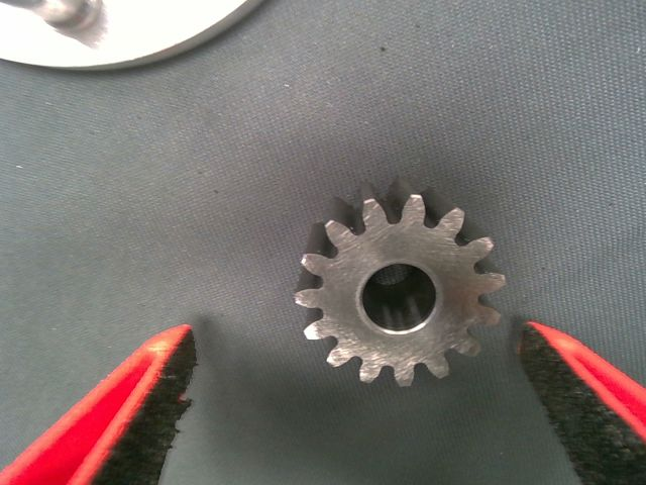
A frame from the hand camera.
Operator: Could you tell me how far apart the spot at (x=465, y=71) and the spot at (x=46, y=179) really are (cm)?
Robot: ~10.5cm
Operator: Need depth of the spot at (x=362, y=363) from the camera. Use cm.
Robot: ~8.3cm
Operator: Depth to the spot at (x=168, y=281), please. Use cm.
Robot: ~10.5cm
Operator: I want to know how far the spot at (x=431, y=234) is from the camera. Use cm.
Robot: ~7.4cm
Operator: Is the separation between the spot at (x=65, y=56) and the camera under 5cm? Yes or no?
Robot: no
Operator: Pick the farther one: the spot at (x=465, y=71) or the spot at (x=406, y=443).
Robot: the spot at (x=406, y=443)
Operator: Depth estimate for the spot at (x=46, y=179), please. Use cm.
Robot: ~9.8cm
